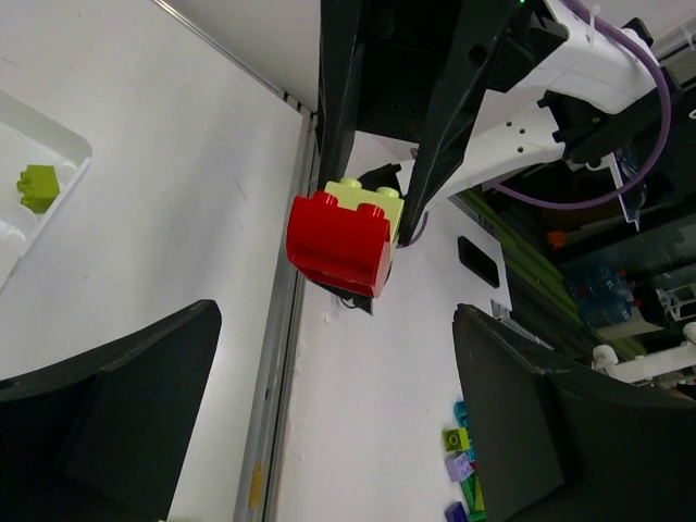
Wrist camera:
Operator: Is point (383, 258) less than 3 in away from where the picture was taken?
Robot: No
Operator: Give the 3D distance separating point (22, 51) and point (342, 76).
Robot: ~17.2 in
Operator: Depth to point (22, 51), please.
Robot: 16.9 in from the camera.
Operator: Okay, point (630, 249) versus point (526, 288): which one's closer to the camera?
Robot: Point (526, 288).
